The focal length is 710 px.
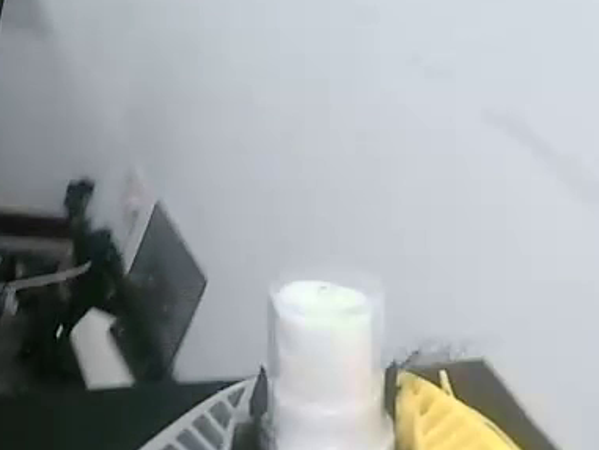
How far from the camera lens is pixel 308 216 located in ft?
3.693

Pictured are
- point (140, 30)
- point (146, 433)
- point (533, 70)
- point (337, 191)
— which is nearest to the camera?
point (146, 433)

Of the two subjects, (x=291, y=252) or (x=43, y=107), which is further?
(x=43, y=107)

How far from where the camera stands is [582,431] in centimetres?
69.0

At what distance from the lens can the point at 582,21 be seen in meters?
0.746

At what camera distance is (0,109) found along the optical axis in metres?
1.898

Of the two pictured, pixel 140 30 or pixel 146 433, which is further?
pixel 140 30

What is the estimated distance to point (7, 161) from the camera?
77.58 inches

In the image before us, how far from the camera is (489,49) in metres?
0.850

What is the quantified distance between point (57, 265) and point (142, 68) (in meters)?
0.598

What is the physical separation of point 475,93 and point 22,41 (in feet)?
4.321

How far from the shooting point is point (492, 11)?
2.794 feet

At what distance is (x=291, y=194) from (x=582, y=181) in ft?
1.786

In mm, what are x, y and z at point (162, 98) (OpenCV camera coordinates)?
(-297, -275, 1628)

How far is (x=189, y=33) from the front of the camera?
153.4 centimetres

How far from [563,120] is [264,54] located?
0.656 metres

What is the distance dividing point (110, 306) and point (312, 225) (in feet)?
2.456

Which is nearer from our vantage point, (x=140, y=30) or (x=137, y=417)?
(x=137, y=417)

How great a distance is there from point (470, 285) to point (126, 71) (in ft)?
4.081

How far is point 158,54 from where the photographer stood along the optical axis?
1.661 metres

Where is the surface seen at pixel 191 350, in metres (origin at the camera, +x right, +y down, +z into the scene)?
(-0.211, 0.244, 1.408)

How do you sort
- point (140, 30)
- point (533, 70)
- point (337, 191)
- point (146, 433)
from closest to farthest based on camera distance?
point (146, 433), point (533, 70), point (337, 191), point (140, 30)

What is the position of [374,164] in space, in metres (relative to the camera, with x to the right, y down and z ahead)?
(0.106, -0.085, 1.006)
